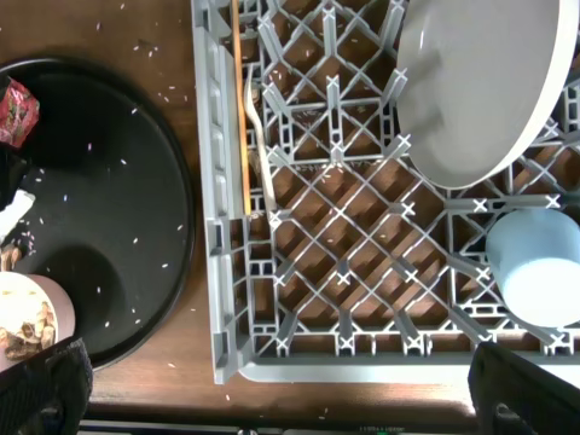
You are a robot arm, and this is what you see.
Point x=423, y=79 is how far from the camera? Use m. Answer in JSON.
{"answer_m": 0.371}
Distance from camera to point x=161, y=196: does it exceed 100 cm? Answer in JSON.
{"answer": false}
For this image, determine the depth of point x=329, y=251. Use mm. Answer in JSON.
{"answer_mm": 405}
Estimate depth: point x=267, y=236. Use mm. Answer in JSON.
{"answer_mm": 417}
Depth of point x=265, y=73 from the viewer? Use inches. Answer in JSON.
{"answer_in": 15.8}
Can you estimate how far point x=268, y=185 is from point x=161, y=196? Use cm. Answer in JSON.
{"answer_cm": 12.6}
